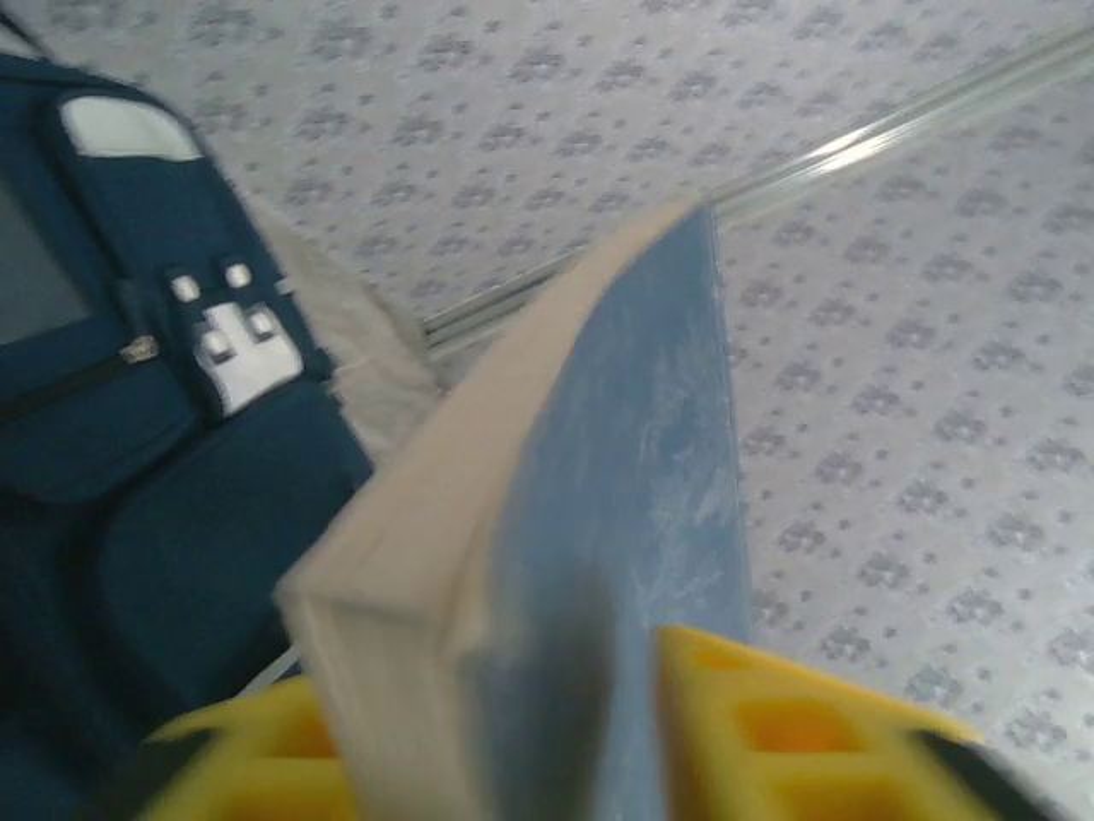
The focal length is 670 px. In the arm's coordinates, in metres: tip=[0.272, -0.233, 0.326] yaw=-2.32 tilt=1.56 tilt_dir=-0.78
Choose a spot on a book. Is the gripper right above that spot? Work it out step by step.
Book: at (441, 679)
Spot straight below the gripper: left of the image
Error right in the image ≈ -0.031 m, ignoring height (the point only appears right of the landing spot because of the viewpoint)
Error up in the image ≈ -0.027 m
Image right, in the arm's axes = (cos(yaw), sin(yaw)) = (cos(-2.32), sin(-2.32)) = (-0.681, -0.732)
Image up, in the arm's axes = (-sin(yaw), cos(yaw)) = (0.732, -0.681)
Move = error right × image right + error up × image up = -0.031 × (-0.681, -0.732) + (-0.027) × (0.732, -0.681) = (0.001, 0.041) m
Goal = tip + move = (0.272, -0.233) + (0.001, 0.041) = (0.273, -0.192) m
Length of the move = √(0.001² + 0.041²) = 0.041 m
Lined up (within 0.02 m)? 0.041 ≥ 0.02, so no
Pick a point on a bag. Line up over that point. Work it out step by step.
Bag: at (180, 452)
Spot straight below the gripper: left of the image
Error right in the image ≈ 0.004 m
Error up in the image ≈ 0.213 m
Image right, in the arm's axes = (cos(yaw), sin(yaw)) = (cos(-2.32), sin(-2.32)) = (-0.681, -0.732)
Image up, in the arm's axes = (-sin(yaw), cos(yaw)) = (0.732, -0.681)
Move = error right × image right + error up × image up = 0.004 × (-0.681, -0.732) + 0.213 × (0.732, -0.681) = (0.153, -0.148) m
Goal = tip + move = (0.272, -0.233) + (0.153, -0.148) = (0.425, -0.381) m
Length of the move = √(0.153² + (-0.148)²) = 0.213 m
Lined up to begin with (within 0.02 m)? 0.213 ≥ 0.02, so no
